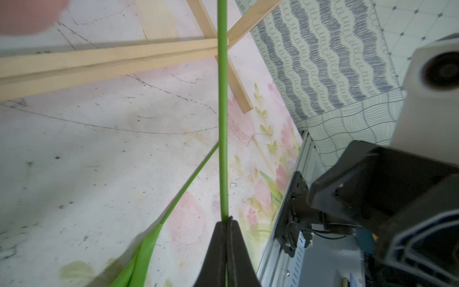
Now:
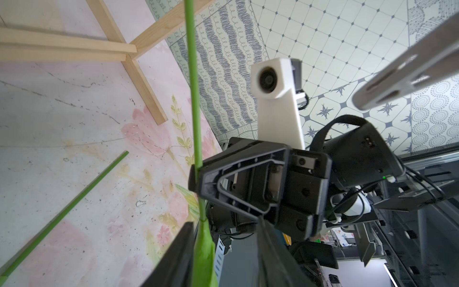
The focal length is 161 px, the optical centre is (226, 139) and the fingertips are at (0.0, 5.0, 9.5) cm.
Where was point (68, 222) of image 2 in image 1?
[189, 193]
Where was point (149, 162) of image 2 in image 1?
[238, 148]
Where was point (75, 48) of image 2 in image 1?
[189, 50]
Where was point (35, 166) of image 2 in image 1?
[169, 148]
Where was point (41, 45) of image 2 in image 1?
[166, 53]
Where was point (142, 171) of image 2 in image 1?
[233, 156]
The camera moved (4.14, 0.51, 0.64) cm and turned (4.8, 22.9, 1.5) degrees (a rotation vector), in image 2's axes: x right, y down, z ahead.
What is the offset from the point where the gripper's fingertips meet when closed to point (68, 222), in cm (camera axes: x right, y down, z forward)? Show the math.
Match in image 1: (189, 193)
Lens distortion: small
Corrected for the turn = (189, 193) rotated by (-4.8, -22.9, -1.5) degrees = (109, 224)
Disparity in x = 109 - 68 = 41 px
Pixels from centre = 109 - 226 = -117 px
Depth = (focal length * move right - pixels from centre * move ahead) / disparity = (161 * 4.14 - (-117) * 0.64) / 41 = (666.54 - (-74.88)) / 41 = 741.42 / 41 = 18.1 cm
Right of the camera ≈ -17.8 cm
Down from the camera ≈ 8.8 cm
Offset = (right, down, depth) - fingertips = (-17.8, 8.8, 18.1) - (0.0, 5.0, 9.5) = (-17.8, 3.8, 8.6) cm
If I closed now, would that point be between the fingertips? no
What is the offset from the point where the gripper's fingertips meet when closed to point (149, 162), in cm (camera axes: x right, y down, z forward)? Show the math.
Match in image 1: (238, 148)
Lens distortion: small
Corrected for the turn = (238, 148) rotated by (-4.8, -22.9, -1.5) degrees = (172, 163)
Disparity in x = 172 - 149 = 23 px
Pixels from centre = 172 - 226 = -54 px
Depth = (focal length * move right - pixels from centre * move ahead) / disparity = (161 * 4.14 - (-54) * 0.64) / 23 = (666.54 - (-34.56)) / 23 = 701.1 / 23 = 30.5 cm
Right of the camera ≈ -14.5 cm
Down from the camera ≈ 4.0 cm
Offset = (right, down, depth) - fingertips = (-14.5, 4.0, 30.5) - (0.0, 5.0, 9.5) = (-14.5, -1.0, 21.0) cm
If I closed now, would that point be between the fingertips? no
